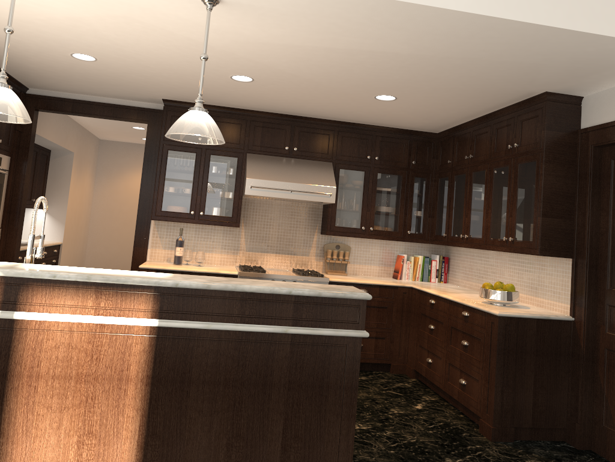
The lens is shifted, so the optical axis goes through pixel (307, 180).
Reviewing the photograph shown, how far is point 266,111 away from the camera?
5.67 meters

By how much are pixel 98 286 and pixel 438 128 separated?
422 centimetres

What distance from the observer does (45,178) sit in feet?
23.9

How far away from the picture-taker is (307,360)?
8.51 feet

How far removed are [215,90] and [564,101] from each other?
2983 mm

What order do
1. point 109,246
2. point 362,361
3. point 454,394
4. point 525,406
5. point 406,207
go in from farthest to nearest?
point 109,246 > point 406,207 > point 362,361 > point 454,394 > point 525,406

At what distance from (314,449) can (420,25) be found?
231cm

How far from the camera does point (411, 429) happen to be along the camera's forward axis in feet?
12.7

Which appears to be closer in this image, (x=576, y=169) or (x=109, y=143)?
(x=576, y=169)

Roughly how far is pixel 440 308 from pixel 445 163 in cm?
166

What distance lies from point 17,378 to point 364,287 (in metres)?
3.61

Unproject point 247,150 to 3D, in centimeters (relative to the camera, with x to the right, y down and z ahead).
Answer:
(-64, -32, 562)

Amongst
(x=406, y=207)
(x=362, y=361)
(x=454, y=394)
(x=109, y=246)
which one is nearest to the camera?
(x=454, y=394)

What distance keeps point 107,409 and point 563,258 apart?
11.2 feet

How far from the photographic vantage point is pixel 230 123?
5616 mm

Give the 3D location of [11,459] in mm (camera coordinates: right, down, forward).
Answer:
(-1300, 1222, 2330)

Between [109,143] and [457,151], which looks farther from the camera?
[109,143]

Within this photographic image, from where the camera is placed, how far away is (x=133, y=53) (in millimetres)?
4031

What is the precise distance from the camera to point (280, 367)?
2567 millimetres

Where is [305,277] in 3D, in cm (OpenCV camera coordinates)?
(-1, 95, 526)

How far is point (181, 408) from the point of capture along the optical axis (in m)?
2.47

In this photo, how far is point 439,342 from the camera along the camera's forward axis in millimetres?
4780

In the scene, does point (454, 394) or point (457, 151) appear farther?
point (457, 151)
